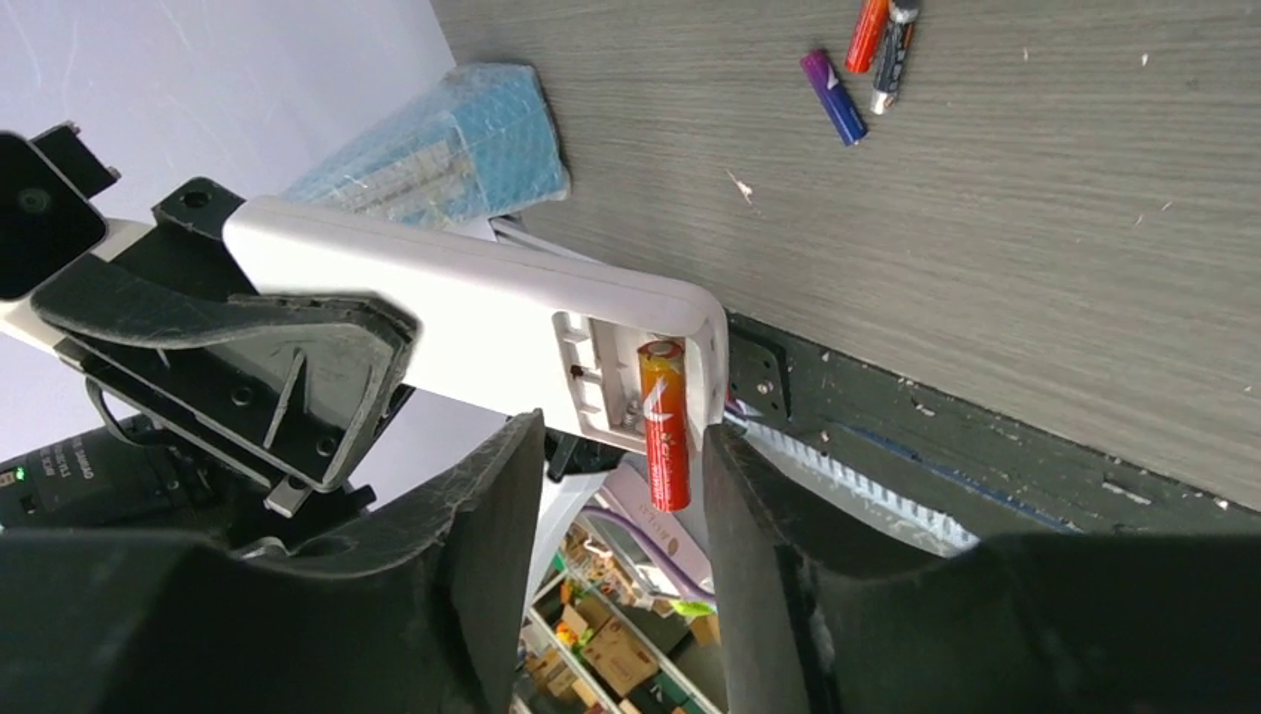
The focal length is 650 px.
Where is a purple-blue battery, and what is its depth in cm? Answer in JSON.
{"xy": [821, 73], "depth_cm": 27.7}
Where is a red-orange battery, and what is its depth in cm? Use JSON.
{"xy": [663, 383], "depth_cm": 14.2}
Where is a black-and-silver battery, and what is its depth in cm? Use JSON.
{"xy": [882, 81], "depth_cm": 25.6}
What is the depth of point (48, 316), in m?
0.180
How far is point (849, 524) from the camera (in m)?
0.087
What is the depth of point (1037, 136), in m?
0.232
